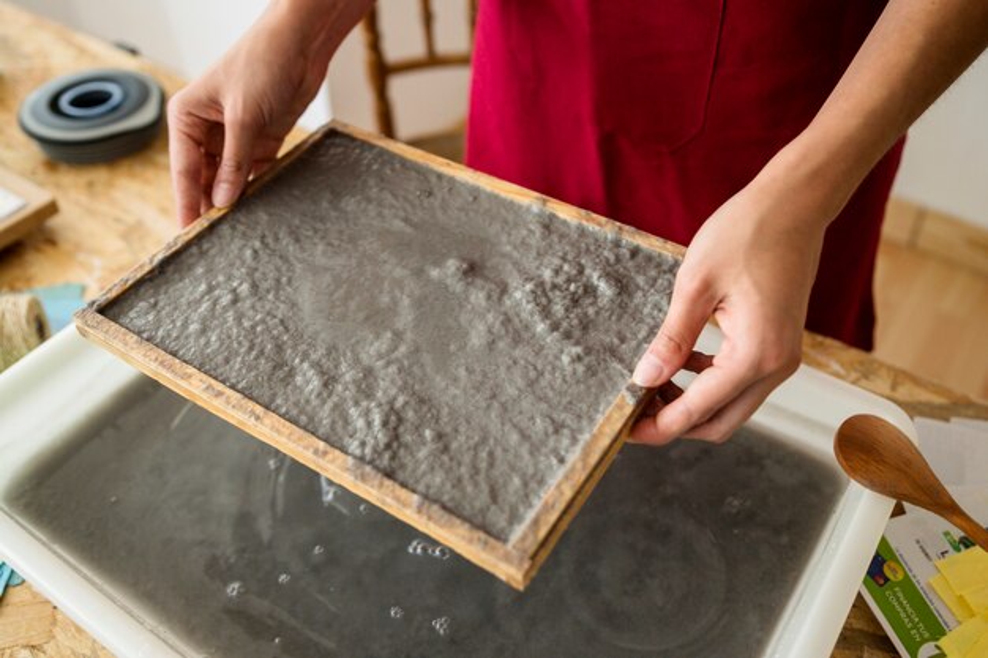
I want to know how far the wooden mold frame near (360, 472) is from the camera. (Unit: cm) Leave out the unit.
66.2
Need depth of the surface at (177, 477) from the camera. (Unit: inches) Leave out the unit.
33.5
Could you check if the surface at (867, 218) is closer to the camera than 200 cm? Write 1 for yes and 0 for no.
1
